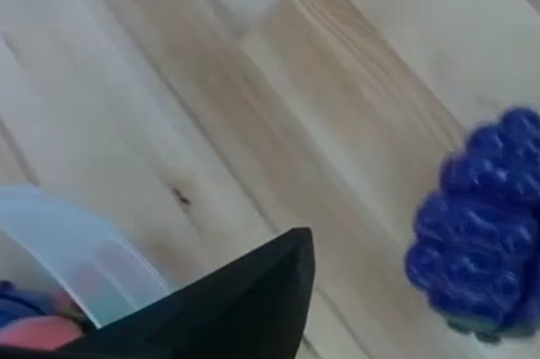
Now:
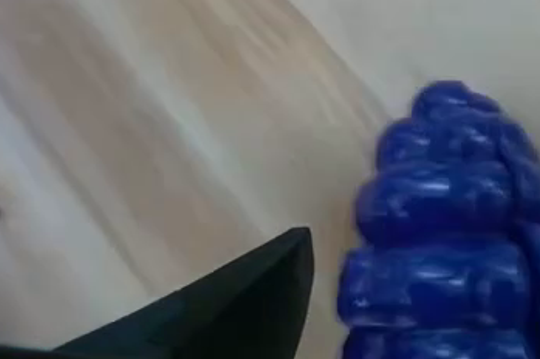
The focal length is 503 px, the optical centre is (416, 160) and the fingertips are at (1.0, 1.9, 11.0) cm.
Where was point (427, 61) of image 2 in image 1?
[489, 87]
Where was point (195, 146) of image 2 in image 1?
[324, 152]
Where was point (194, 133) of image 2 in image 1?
[323, 143]
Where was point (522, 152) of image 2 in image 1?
out of view
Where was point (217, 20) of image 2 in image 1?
[342, 65]
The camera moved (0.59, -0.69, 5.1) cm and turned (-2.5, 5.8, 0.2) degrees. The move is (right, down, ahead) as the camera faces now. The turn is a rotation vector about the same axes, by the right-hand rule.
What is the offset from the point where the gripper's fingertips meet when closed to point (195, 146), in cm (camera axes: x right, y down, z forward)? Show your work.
Match in image 1: (324, 152)
Lens distortion: small
With the camera's turn undone = (324, 152) rotated by (2.5, -5.8, -0.2) degrees = (270, 130)
Parallax in x = 270 − 195 = 75 px
Pixels from centre = 270 − 416 = -146 px
Depth = (focal length × move right − pixels from centre × move ahead) / parallax = (503 × 0.59 − (-146) × 5.1) / 75 = (296.77 − (-744.6)) / 75 = 1041.37 / 75 = 13.9 cm
Right of the camera = (x − centre x) × depth / focal length = (195 − 416) × 13.9 / 503 = -6.1 cm
Down from the camera = (y − centre y) × depth / focal length = (146 − 160) × 13.9 / 503 = -0.4 cm
From the fingertips = (right, down, depth) − fingertips = (-6.1, -0.4, 13.9) − (1.0, 1.9, 11.0) = (-7.1, -2.3, 2.9) cm
If I closed now, would that point be between the fingertips? no
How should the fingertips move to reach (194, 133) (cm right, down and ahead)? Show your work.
Match in image 1: (323, 143)
Lens distortion: small
With the camera's turn undone = (323, 143) rotated by (2.5, -5.8, -0.2) degrees = (269, 121)
Parallax in x = 269 − 194 = 75 px
Pixels from centre = 269 − 416 = -147 px
Depth = (focal length × move right − pixels from centre × move ahead) / parallax = (503 × 0.59 − (-147) × 5.1) / 75 = (296.77 − (-749.7)) / 75 = 1046.47 / 75 = 14.0 cm
Right of the camera = (x − centre x) × depth / focal length = (194 − 416) × 14.0 / 503 = -6.2 cm
Down from the camera = (y − centre y) × depth / focal length = (133 − 160) × 14.0 / 503 = -0.8 cm
From the fingertips = (right, down, depth) − fingertips = (-6.2, -0.8, 14.0) − (1.0, 1.9, 11.0) = (-7.2, -2.7, 3.0) cm
If I closed now, would that point be between the fingertips? no
